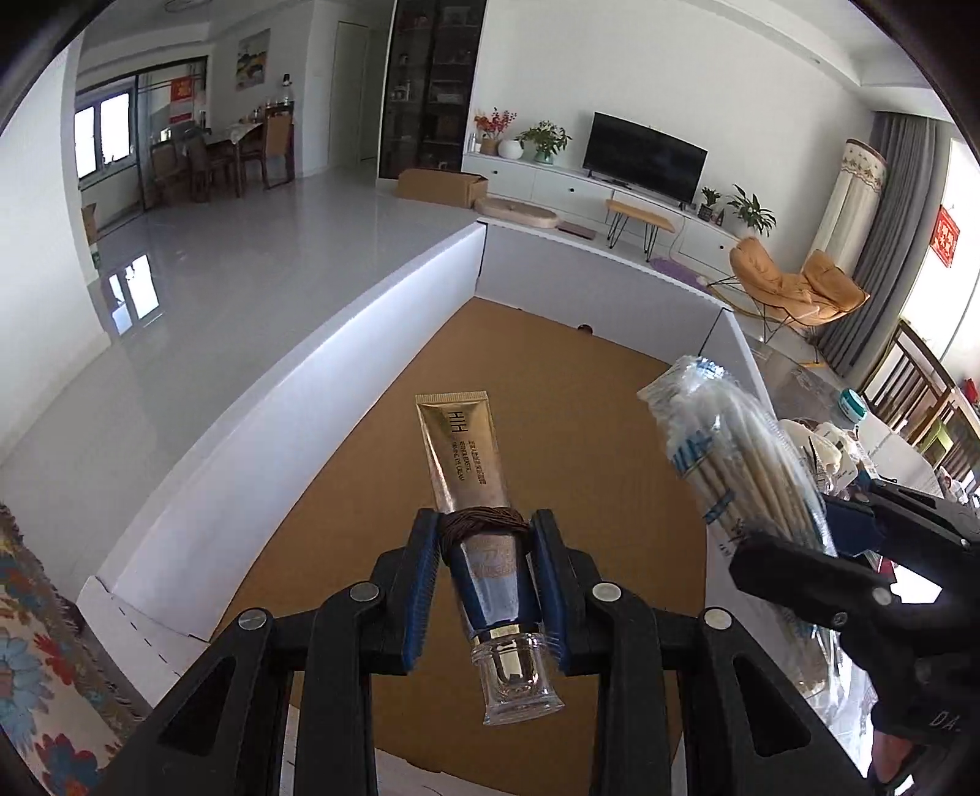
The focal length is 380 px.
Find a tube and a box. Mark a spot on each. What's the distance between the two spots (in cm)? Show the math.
Tube: pixel (471, 484), depth ~ 12.2 cm
Box: pixel (343, 343), depth ~ 23.2 cm
Offset across the image ~ 11.3 cm
Depth offset = 23.2 - 12.2 = 11.0 cm
Distance = sqrt(offset across the image**2 + depth offset**2) = sqrt(11.3**2 + 11.0**2) = 15.8 cm
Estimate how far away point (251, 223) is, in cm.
225.3
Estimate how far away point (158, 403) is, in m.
1.046
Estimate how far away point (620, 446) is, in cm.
31.3
